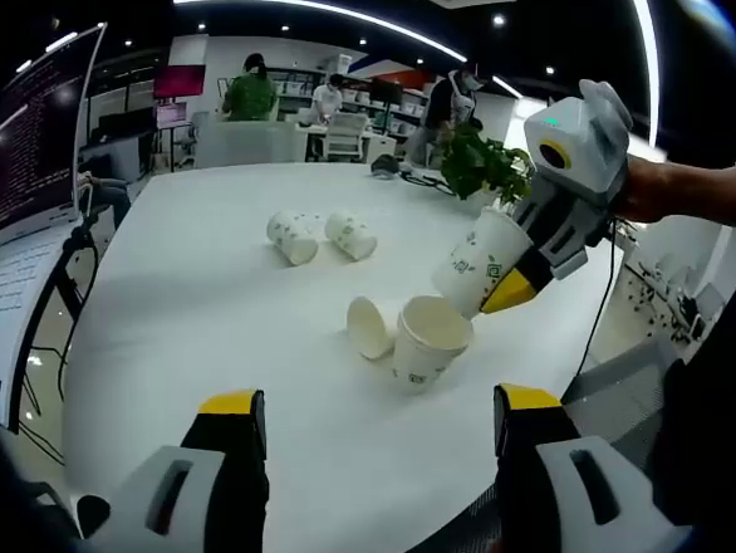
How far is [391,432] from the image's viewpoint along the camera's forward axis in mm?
237

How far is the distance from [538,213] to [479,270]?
7.4cm

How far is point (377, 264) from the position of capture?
48.9 centimetres

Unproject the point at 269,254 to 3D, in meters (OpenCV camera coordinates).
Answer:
(-0.178, -0.039, 0.457)

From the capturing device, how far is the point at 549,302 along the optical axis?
1.584 ft

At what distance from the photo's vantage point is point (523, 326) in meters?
0.407

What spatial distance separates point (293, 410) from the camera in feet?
0.786

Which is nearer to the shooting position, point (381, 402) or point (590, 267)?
point (381, 402)

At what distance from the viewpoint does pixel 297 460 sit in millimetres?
196

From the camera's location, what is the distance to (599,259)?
838 millimetres

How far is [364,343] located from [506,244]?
19.9cm

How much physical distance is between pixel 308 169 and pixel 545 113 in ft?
3.320

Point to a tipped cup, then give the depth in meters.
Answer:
(371,327), 0.302 meters

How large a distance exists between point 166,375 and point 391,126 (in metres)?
5.709

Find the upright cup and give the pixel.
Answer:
(427, 338)

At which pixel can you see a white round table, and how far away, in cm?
[207,293], 34.6 cm

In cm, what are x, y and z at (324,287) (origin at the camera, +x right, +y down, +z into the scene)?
(-6.7, 1.7, 41.0)

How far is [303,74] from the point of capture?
3.742 m

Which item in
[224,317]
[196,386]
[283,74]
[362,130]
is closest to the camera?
[196,386]

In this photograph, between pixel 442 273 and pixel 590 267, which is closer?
pixel 442 273
